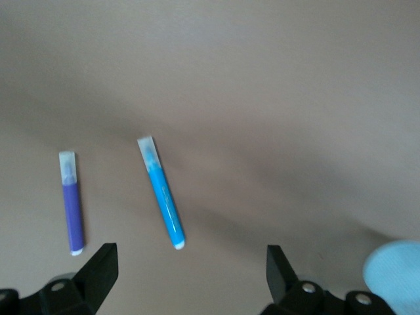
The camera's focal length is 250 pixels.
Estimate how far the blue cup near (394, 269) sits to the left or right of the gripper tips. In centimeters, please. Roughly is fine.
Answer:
Right 22 cm
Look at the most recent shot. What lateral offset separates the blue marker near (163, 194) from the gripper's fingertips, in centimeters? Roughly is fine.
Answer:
Left 4 cm
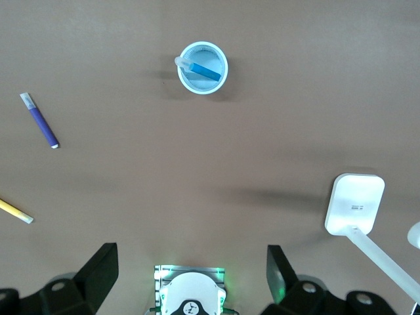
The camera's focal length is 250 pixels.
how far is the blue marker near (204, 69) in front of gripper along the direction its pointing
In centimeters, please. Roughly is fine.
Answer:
34 cm
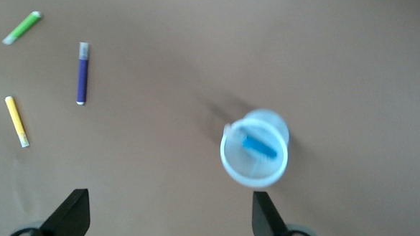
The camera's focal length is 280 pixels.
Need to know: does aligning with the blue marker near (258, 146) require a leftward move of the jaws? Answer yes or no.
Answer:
No
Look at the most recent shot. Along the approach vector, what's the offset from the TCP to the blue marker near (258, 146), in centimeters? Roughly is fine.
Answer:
22 cm
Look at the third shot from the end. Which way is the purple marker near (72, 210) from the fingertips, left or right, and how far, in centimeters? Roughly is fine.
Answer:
Left 15 cm
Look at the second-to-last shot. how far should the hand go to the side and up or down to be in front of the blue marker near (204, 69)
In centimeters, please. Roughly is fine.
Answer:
Right 0 cm; up 19 cm
